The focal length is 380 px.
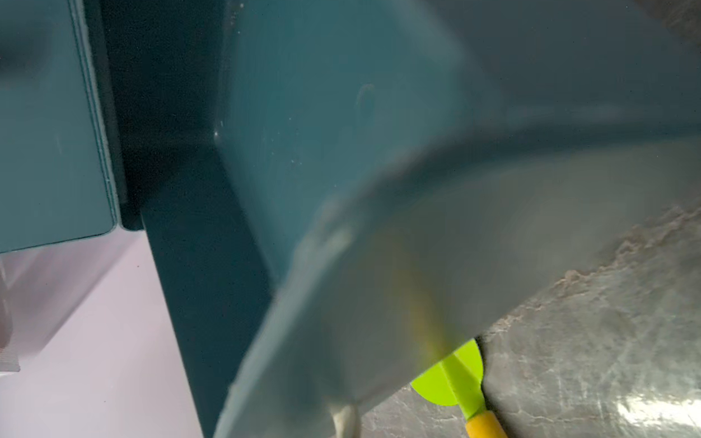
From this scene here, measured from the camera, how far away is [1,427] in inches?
18.32

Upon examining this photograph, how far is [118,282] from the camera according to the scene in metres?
0.576

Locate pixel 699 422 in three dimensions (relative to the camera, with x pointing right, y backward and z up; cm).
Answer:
(12.0, -12.8, -6.6)

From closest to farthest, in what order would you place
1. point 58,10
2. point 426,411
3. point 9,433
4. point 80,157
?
point 58,10 < point 80,157 < point 426,411 < point 9,433

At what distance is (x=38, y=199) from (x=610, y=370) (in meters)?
0.248

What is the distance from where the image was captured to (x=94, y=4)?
0.418 ft

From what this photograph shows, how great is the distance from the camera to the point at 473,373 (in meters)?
0.199

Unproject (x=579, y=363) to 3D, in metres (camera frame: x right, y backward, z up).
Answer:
(0.097, -0.158, -0.058)

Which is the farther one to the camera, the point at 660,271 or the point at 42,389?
the point at 42,389

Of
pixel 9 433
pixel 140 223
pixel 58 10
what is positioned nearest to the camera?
pixel 58 10

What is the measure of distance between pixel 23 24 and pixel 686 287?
22.7cm

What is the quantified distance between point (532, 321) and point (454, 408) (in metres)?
0.080

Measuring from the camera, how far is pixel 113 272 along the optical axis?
57.7 cm

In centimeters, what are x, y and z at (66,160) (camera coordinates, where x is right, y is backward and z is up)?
(-11.9, -15.6, 2.2)

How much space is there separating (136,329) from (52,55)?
0.542m

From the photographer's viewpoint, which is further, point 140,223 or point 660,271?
point 140,223

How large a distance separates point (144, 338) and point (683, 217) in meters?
0.642

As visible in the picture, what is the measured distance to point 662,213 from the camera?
131 mm

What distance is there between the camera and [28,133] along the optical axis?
14.2cm

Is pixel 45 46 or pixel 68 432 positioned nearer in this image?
pixel 45 46

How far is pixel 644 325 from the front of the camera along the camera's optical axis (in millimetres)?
138

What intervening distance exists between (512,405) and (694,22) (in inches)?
6.24

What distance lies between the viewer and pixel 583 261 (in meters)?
0.153
